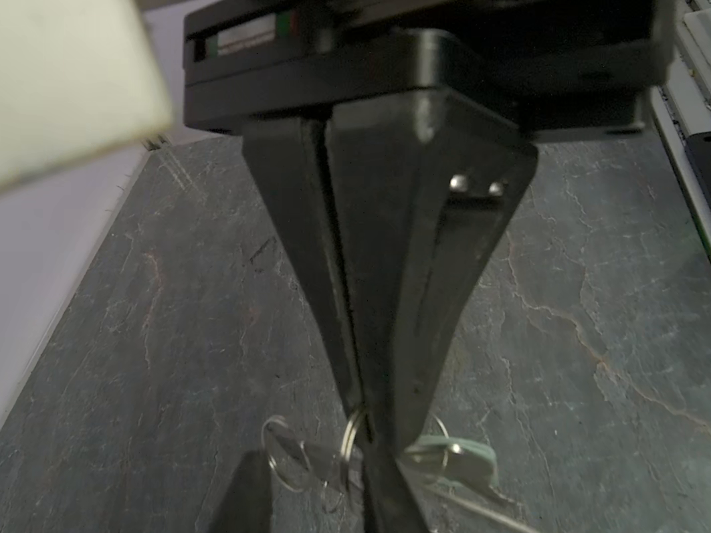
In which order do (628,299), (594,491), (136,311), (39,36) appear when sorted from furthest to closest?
(136,311) → (628,299) → (594,491) → (39,36)

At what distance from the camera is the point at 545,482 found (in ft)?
1.107

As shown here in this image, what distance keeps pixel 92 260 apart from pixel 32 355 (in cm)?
14.0

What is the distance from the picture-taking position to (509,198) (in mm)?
116

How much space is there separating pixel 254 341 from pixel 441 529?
229 mm

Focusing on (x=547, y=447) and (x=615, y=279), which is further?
(x=615, y=279)

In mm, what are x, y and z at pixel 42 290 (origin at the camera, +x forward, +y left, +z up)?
(591, 438, -31)

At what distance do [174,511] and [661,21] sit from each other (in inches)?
17.70

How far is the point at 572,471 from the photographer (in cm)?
33.7

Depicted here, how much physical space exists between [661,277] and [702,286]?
0.083ft

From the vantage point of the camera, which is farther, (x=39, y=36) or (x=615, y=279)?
(x=615, y=279)

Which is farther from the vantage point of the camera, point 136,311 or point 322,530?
point 136,311

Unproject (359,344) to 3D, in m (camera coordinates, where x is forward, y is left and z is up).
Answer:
(0.102, 0.000, -0.015)

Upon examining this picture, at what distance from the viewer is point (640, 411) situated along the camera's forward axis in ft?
1.131

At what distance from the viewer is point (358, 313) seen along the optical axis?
0.098 m

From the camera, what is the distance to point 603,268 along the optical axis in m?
0.405

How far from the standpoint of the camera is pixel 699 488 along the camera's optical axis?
316mm

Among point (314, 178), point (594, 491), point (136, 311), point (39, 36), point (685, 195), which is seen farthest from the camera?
point (136, 311)

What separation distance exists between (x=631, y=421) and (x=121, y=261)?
23.17 inches

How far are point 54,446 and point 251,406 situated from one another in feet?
0.769

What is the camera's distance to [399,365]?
0.101 m

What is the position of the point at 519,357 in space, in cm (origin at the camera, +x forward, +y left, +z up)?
(38.6, -12.8, -6.5)

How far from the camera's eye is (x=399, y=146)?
0.252ft
